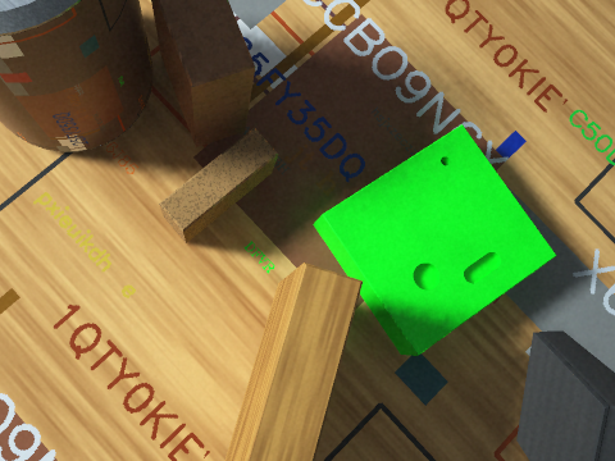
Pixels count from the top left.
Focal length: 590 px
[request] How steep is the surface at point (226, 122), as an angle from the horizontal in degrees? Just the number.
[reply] 90
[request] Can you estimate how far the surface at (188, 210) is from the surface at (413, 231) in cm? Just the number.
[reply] 9.4
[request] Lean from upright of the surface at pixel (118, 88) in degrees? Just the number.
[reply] 0
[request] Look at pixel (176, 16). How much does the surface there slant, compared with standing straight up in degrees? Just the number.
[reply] 90
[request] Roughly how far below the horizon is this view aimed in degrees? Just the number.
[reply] 76
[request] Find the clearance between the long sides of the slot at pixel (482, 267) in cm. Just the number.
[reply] 0.7
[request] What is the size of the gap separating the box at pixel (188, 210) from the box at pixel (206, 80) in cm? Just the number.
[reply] 0.9
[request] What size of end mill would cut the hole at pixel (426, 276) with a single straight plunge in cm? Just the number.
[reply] 1.1
